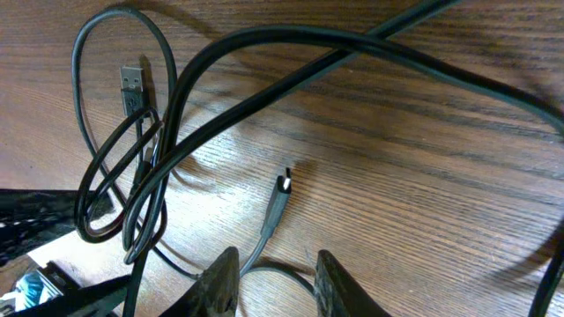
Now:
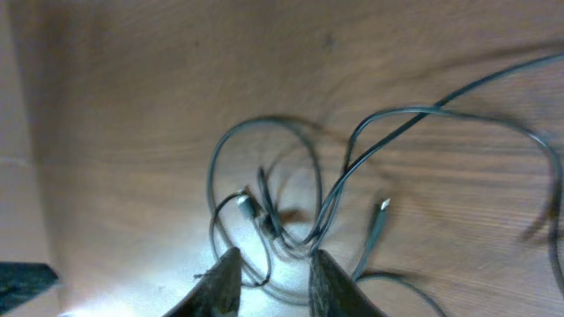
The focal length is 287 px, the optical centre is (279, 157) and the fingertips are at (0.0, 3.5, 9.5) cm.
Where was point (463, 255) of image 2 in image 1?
[389, 270]
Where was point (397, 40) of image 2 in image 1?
out of view
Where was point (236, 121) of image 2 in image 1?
[100, 4]
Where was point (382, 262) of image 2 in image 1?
[284, 252]
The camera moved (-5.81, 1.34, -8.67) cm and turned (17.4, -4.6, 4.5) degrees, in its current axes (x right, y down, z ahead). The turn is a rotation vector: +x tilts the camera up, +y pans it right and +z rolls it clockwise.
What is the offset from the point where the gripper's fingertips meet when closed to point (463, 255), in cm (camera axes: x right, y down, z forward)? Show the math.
In image 1: (389, 270)
Lens distortion: small
Without the rotation = (389, 270) rotated by (-17.4, 4.6, -4.5) degrees = (456, 383)
Disparity in y = 383 - 255 = 128 px
Pixels from centre = 383 - 157 = 226 px
Depth = (focal length · move down - pixels from centre · move ahead) / disparity = (287 · 1.34 - 226 · (-8.67)) / 128 = (384.58 - (-1959.42)) / 128 = 2344 / 128 = 18.3 cm
Right of the camera ≈ 11.9 cm
Down from the camera ≈ 6.4 cm
From the fingertips = (right, down, depth) - fingertips = (11.9, 6.4, 18.3) - (0.0, 3.5, 9.5) = (11.9, 2.9, 8.8) cm
Would the fingertips close on that exact spot? no
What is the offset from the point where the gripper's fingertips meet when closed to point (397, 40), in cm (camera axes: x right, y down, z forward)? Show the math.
In image 1: out of view, so can't triangulate
Depth by eye ≈ 19.0 cm
Right of the camera = (x - centre x) · depth / focal length = (397 - 279) · 19.0 / 287 = 7.8 cm
Down from the camera = (y - centre y) · depth / focal length = (40 - 157) · 19.0 / 287 = -7.7 cm
From the fingertips = (right, down, depth) - fingertips = (7.8, -7.7, 19.0) - (0.0, 3.5, 9.5) = (7.8, -11.2, 9.5) cm
Would the fingertips close on that exact spot? no
